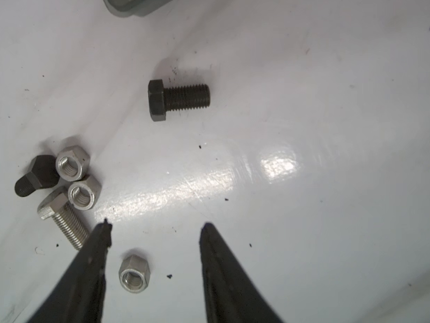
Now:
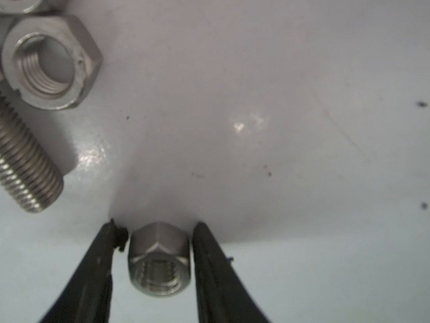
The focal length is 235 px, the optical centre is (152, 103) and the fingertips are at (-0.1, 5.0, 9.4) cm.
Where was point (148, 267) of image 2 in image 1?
[130, 278]
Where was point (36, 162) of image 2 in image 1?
[79, 229]
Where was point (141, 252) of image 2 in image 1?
[125, 269]
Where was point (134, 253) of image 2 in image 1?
[122, 269]
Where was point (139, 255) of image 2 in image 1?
[124, 270]
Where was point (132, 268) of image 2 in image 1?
[120, 276]
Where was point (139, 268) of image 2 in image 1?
[125, 278]
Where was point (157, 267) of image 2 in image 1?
[132, 277]
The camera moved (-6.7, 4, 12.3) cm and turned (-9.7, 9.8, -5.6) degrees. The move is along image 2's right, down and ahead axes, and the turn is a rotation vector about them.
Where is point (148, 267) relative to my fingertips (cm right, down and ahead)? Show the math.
In image 1: (130, 278)
Lens distortion: small
Corrected for the turn = (130, 278) rotated by (9.7, -9.8, 5.6) degrees = (79, 223)
Parallax in x = 79 - 148 = -69 px
Pixels from centre = 79 - 152 = -73 px
Depth = (focal length * move right - pixels from centre * move ahead) / parallax = (235 * (-6.7) - (-73) * 12.3) / (-69) = (-1574.5 - (-897.9)) / (-69) = -676.6 / (-69) = 9.8 cm
Right of the camera: about -0.2 cm
Down from the camera: about 6.4 cm
From the fingertips = (right, down, depth) - fingertips = (-0.2, 6.4, 9.8) - (-0.1, 5.0, 9.4) = (-0.1, 1.4, 0.4) cm
Between the fingers? maybe
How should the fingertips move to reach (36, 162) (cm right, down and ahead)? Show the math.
In image 1: (79, 229)
Lens distortion: small, but non-square pixels can throw off triangulation
Depth by eye: about 7.5 cm
Right of the camera = (x - centre x) * depth / focal length = (36 - 152) * 7.5 / 235 = -3.7 cm
Down from the camera = (y - centre y) * depth / focal length = (162 - 103) * 7.5 / 235 = 1.9 cm
From the fingertips = (right, down, depth) - fingertips = (-3.7, 1.9, 7.5) - (-0.1, 5.0, 9.4) = (-3.6, -3.1, -1.9) cm
Between the fingers? no
